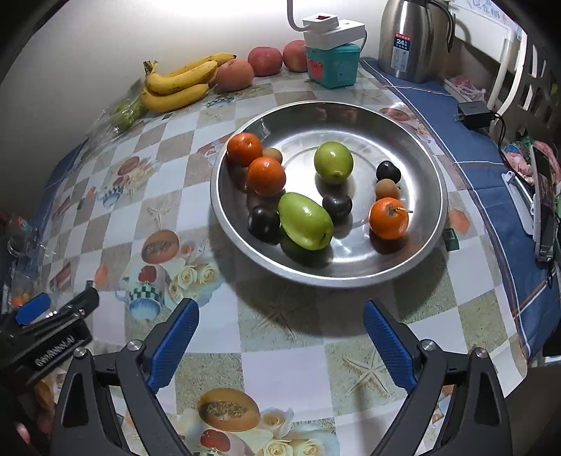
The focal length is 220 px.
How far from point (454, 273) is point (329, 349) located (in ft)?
0.465

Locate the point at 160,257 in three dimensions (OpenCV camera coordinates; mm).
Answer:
(-127, 17, 204)

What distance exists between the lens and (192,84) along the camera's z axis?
12.41 inches

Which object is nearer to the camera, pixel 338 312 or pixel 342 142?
pixel 338 312

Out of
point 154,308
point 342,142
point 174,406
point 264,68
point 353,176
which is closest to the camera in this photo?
point 174,406

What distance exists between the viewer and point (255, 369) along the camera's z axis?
149 millimetres

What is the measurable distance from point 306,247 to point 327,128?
173mm

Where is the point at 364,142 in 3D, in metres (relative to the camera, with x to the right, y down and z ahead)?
(0.105, -0.122, 0.233)

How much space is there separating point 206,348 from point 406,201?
238 millimetres

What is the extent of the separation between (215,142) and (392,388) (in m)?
0.344

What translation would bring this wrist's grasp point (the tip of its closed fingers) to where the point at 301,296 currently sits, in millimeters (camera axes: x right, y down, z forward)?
(16, 9, 42)

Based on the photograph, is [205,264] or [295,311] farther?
[205,264]

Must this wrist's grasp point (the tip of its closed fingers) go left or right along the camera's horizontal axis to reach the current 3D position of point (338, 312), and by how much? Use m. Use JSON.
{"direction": "right", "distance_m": 0.046}

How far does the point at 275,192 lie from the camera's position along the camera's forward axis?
0.198 meters

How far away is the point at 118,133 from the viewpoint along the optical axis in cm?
35.8

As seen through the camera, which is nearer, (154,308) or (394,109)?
(154,308)

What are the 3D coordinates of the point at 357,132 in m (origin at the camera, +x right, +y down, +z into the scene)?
(0.100, -0.139, 0.237)

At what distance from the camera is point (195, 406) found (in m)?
0.135

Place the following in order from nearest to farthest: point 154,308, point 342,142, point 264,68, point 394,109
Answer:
point 154,308
point 342,142
point 394,109
point 264,68

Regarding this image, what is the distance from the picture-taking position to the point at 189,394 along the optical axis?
0.141 metres

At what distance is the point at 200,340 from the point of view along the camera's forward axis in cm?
16.4

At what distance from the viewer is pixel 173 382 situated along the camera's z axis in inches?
5.78

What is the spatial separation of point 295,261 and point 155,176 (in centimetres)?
23.4

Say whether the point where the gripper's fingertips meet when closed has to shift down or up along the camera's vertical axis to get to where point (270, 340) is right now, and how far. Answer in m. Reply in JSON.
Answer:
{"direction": "down", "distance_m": 0.042}

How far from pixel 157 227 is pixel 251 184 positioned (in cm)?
12.5

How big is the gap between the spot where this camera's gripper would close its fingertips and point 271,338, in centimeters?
5.2

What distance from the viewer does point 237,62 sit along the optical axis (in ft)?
0.952
